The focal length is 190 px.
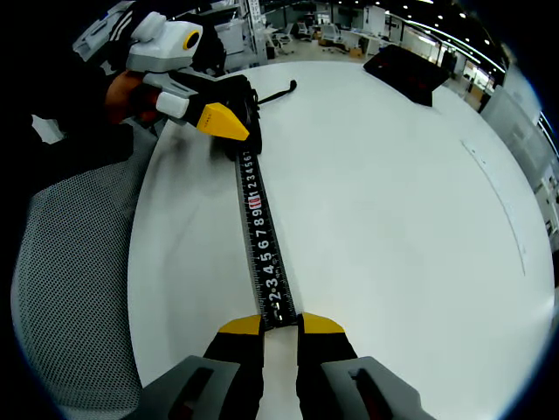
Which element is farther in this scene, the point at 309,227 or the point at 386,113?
the point at 386,113

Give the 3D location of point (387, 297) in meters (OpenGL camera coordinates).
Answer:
(0.086, -0.061, -0.124)

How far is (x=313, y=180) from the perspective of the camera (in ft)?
0.587

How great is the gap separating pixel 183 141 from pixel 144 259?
0.185 meters

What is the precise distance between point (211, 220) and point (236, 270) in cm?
5.7

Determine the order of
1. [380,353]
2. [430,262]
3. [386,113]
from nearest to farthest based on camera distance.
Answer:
[380,353] < [430,262] < [386,113]

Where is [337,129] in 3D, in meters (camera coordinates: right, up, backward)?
(0.074, 0.124, -0.215)

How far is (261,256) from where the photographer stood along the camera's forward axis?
0.126 m

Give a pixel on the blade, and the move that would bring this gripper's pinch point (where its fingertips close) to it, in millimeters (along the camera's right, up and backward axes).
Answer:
[263,246], offset (-17, 45, -3)

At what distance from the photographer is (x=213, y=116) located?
0.148 meters

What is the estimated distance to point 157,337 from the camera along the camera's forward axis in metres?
0.120

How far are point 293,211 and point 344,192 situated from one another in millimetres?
54

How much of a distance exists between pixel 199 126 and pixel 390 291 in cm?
23.0

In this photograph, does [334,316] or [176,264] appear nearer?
[334,316]

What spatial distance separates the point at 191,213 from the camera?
175 millimetres

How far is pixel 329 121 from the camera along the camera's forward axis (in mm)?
224

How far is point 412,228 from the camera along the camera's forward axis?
0.484 feet

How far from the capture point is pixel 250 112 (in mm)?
167
